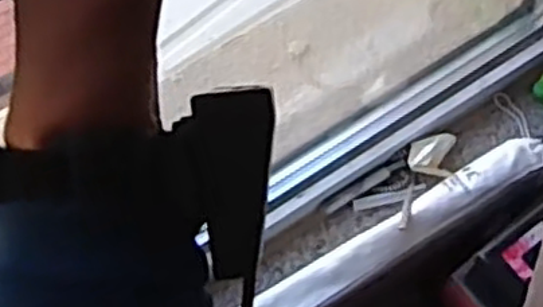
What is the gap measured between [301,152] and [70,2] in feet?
1.910

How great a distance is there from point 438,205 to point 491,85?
154 mm

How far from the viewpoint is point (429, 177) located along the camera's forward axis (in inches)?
33.52

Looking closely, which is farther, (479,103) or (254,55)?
(254,55)

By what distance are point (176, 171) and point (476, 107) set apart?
619 mm

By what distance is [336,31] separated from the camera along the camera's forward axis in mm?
976

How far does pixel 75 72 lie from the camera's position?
0.983 feet

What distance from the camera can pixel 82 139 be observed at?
0.299 meters

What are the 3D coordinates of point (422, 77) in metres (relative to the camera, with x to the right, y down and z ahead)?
(0.158, -0.080, 0.887)

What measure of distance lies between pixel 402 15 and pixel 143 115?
0.696 metres

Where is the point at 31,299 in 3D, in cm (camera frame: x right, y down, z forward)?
(-8.1, 4.9, 29.8)

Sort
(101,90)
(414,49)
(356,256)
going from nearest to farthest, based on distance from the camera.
(101,90)
(356,256)
(414,49)

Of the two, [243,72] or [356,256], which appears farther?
[243,72]

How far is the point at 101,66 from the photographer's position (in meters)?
0.302

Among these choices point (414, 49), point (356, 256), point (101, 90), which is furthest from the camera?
point (414, 49)

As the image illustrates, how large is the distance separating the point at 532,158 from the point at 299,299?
267mm

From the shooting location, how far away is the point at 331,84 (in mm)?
895

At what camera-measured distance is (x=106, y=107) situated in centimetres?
30.4

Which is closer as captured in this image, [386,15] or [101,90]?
[101,90]

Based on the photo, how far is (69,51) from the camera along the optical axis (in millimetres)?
300

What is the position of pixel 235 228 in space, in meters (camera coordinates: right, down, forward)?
(-0.013, 0.028, 0.329)

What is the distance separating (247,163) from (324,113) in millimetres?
609

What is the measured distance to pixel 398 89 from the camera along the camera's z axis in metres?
0.886
